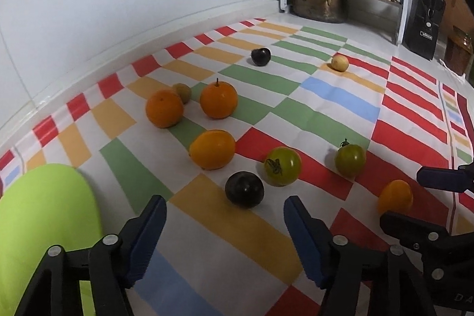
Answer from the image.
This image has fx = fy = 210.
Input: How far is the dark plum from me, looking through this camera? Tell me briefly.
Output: 13.7 centimeters from the camera.
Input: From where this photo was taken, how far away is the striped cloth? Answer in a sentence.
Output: That's 23.9 centimeters.
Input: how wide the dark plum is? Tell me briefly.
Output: Around 2.8 centimeters across.
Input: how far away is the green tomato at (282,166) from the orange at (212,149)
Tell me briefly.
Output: Close to 5.5 centimeters.
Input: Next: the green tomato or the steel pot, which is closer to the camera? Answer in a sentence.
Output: The green tomato is closest.
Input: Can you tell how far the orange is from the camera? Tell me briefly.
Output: Roughly 16.2 centimeters.
